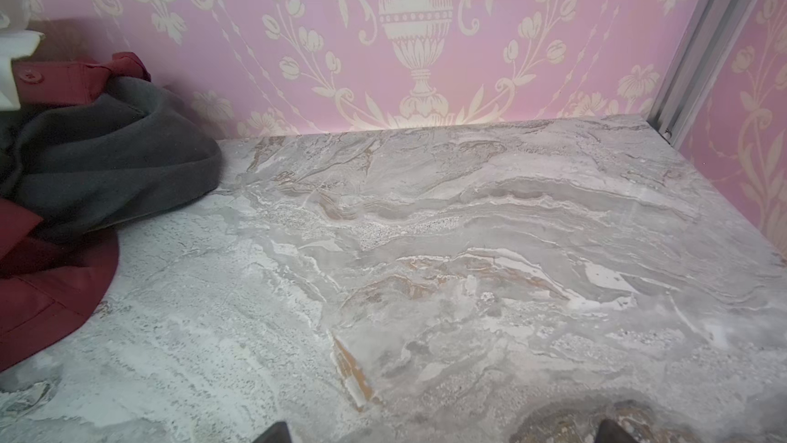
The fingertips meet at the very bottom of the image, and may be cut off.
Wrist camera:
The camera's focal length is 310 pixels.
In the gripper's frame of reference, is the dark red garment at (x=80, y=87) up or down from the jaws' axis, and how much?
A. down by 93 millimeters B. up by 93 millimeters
B

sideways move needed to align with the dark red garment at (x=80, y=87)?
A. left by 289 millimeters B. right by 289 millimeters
A

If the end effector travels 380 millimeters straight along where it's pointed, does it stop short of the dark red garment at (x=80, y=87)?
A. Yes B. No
B

